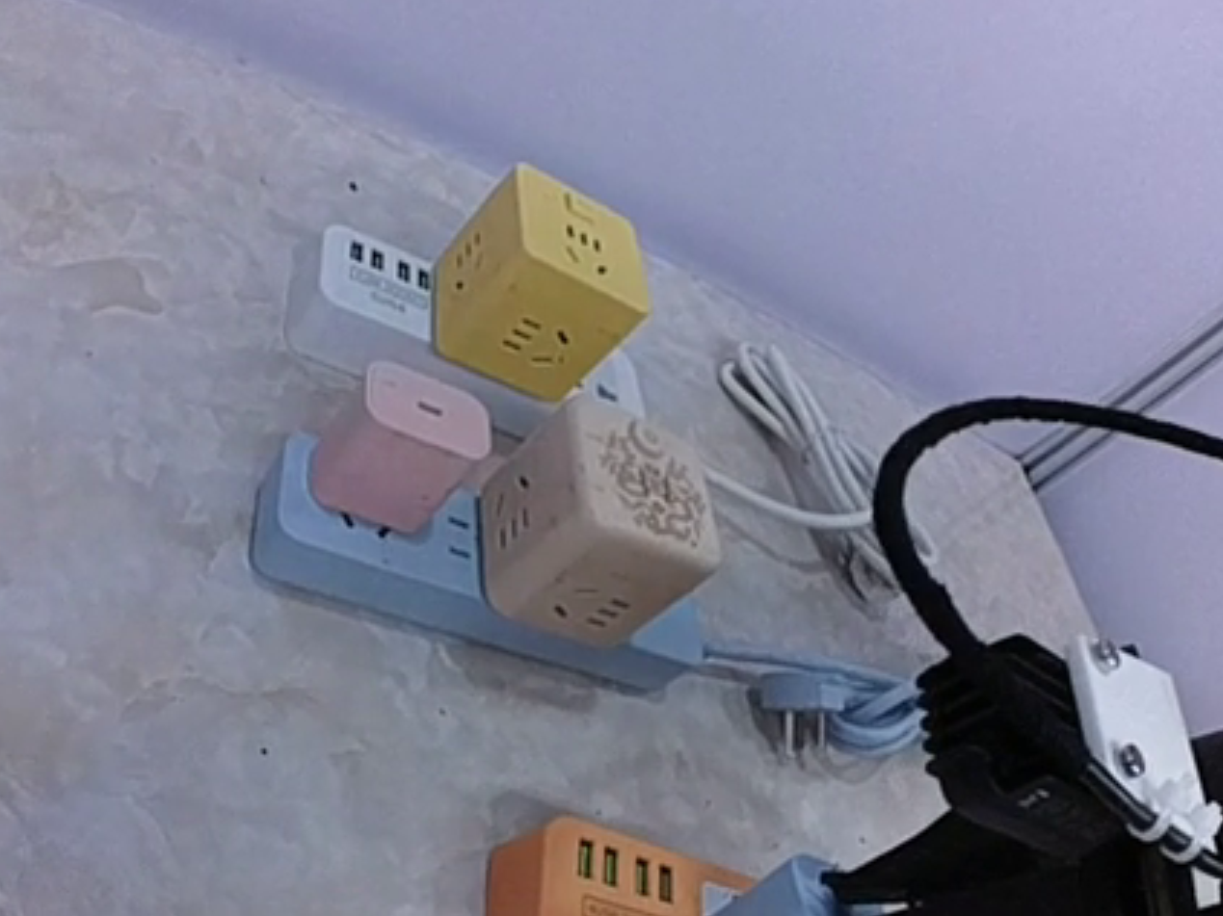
Q1. Does hugging the right side of the frame give more or less clearance from the pink adapter than hugging the left side?
1) less 2) more
A1. 2)

Q2. If a vertical crop line were drawn between the white power strip located at (x=359, y=299) and the orange power strip located at (x=591, y=908), which side, right or left, should you keep to retain the orange power strip located at (x=591, y=908)?
1) right 2) left
A2. 1)

Q3. If the white power strip located at (x=359, y=299) were knocked directly away from the orange power strip located at (x=591, y=908), would it slide toward the left or right edge of the picture?
1) right 2) left
A3. 2)

Q4. If the left half of the photo were blacked out, could you still see the pink adapter?
1) no 2) yes
A4. 1)

